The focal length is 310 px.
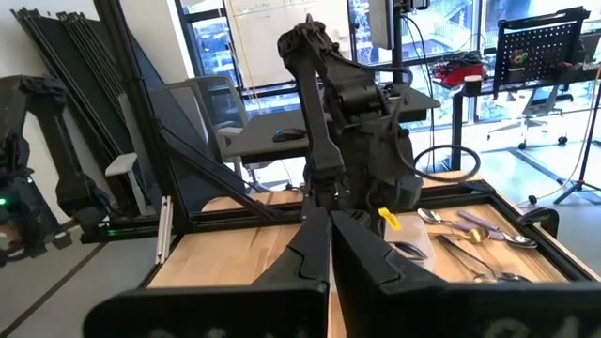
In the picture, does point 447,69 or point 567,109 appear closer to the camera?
point 447,69

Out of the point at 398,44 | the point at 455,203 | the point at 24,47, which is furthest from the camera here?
the point at 24,47

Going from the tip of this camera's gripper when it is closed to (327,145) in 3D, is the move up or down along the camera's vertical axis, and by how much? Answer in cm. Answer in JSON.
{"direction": "up", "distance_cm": 6.8}

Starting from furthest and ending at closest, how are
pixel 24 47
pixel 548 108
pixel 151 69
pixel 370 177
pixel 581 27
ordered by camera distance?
pixel 151 69 → pixel 548 108 → pixel 24 47 → pixel 581 27 → pixel 370 177

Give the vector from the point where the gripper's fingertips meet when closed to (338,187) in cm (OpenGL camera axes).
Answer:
(6.3, -2.4, -58.4)

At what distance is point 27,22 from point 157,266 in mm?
2694

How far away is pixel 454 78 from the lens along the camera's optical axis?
2.352 m

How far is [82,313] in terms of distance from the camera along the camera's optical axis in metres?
1.707

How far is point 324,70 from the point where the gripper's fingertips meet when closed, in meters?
0.407

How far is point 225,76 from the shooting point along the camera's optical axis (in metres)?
2.127

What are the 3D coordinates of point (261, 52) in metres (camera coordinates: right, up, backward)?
(-0.458, 1.198, -3.125)

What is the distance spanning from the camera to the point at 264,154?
112.4 cm

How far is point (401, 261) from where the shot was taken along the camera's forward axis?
0.068m

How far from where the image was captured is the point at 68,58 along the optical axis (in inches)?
95.19

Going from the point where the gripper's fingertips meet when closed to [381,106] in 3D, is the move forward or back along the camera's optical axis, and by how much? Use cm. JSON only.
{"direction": "forward", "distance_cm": 32.4}

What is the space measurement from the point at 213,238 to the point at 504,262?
1.935 feet

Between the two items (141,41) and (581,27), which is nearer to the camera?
(581,27)

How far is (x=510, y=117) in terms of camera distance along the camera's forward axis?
10.556 feet

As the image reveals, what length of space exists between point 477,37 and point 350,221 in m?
3.846

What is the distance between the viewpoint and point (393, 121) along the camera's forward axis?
1.231ft

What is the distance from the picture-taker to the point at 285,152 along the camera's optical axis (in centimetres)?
109.4

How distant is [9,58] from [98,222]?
2433 millimetres

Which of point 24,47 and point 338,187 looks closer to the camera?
point 338,187

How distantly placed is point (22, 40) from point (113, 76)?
2.012 ft

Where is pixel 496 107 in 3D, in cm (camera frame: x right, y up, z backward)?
(208.0, 66.9, -330.9)

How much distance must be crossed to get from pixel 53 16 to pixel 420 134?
137.88 inches

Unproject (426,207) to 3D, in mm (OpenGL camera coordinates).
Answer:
(274, -89, -692)
